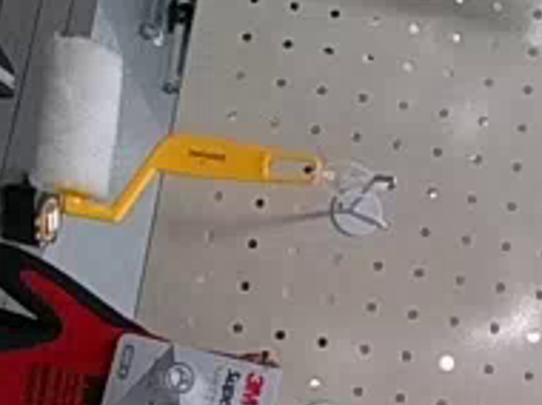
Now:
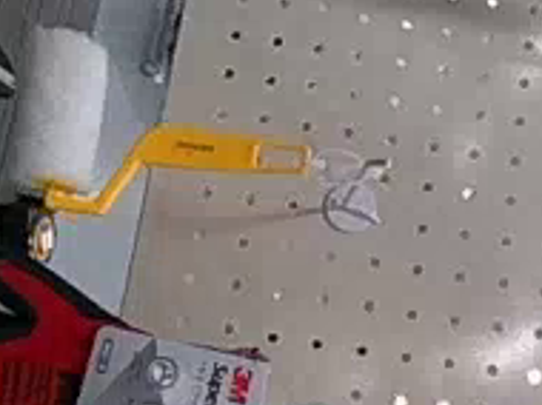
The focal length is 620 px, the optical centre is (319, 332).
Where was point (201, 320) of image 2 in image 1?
[211, 320]
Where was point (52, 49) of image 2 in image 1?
[70, 60]
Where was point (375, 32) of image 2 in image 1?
[383, 35]
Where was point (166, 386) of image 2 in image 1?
[184, 390]
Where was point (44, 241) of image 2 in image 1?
[50, 221]
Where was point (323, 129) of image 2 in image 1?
[332, 133]
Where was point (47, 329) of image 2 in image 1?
[71, 335]
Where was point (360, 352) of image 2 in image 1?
[363, 350]
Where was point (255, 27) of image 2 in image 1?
[266, 28]
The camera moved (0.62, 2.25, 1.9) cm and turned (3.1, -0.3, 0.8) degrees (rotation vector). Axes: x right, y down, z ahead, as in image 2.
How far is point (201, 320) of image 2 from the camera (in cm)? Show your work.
In image 1: (211, 320)
Lens distortion: small
Corrected for the turn = (211, 320) rotated by (-3.1, 0.3, -0.8) degrees = (214, 355)
Disparity in y = 355 - 320 = 35 px
Pixels from centre = 355 - 332 = 23 px
Depth = (focal length * move down - pixels from centre * move ahead) / disparity = (620 * 2.25 - 23 * 1.9) / 35 = (1395 - 43.7) / 35 = 1351.3 / 35 = 38.6 cm
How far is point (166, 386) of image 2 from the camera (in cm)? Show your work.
In image 1: (184, 390)
Lens distortion: small
Corrected for the turn = (184, 390) rotated by (-3.1, 0.3, -0.8) degrees = (188, 426)
Disparity in y = 426 - 386 = 40 px
Pixels from centre = 426 - 332 = 94 px
Depth = (focal length * move down - pixels from centre * move ahead) / disparity = (620 * 2.25 - 94 * 1.9) / 40 = (1395 - 178.6) / 40 = 1216.4 / 40 = 30.4 cm
